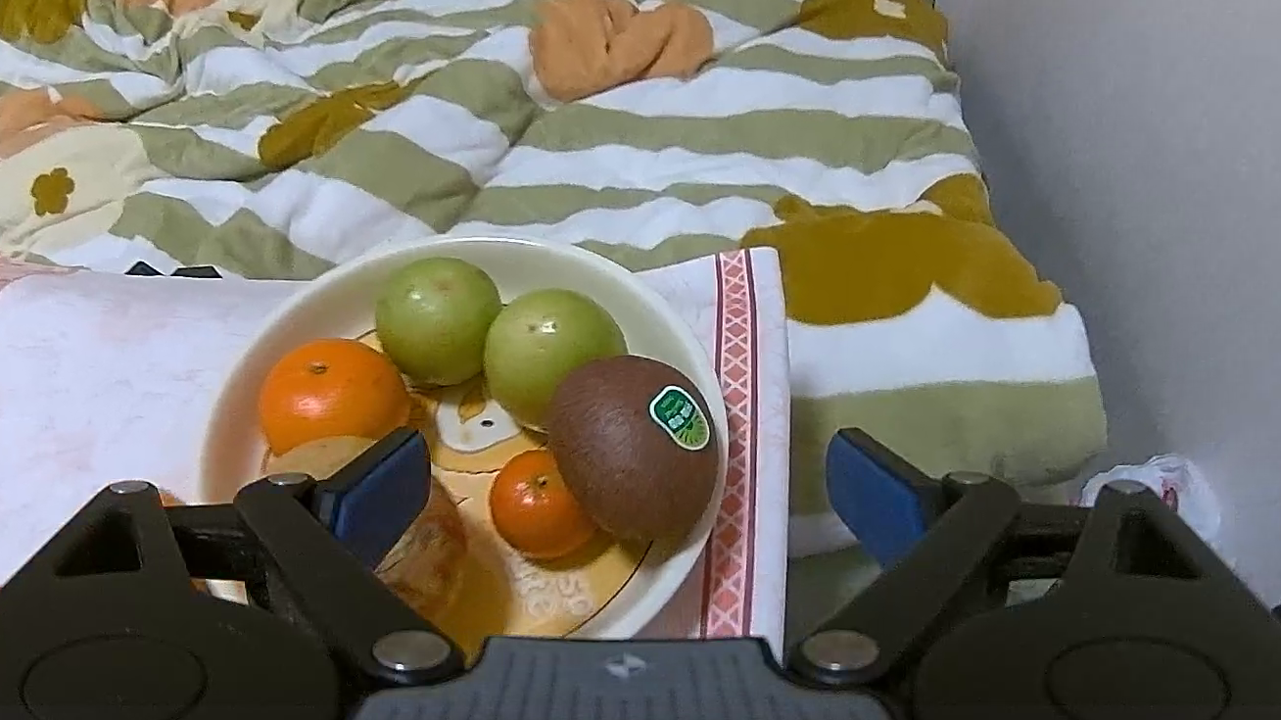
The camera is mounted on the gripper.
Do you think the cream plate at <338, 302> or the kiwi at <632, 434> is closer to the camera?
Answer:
That would be the kiwi.
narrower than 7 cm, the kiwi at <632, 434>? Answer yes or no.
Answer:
yes
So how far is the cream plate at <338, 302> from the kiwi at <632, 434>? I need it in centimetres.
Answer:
Somewhere around 16.1 cm.
